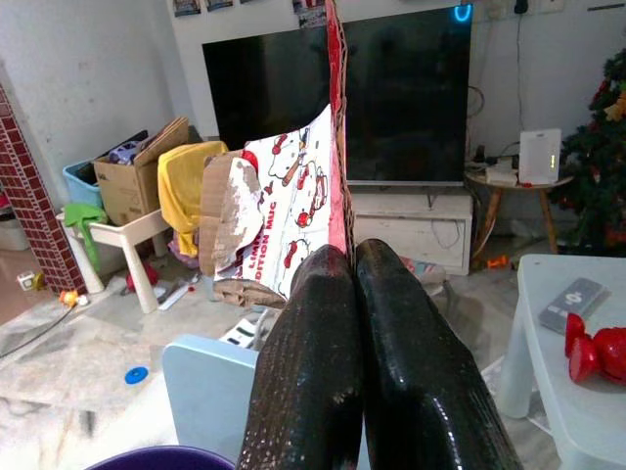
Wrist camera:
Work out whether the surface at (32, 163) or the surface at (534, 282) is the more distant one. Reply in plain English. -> The surface at (32, 163) is further away.
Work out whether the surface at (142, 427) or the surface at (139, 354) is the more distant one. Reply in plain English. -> The surface at (139, 354) is further away.
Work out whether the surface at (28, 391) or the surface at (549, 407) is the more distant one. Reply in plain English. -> The surface at (28, 391) is further away.
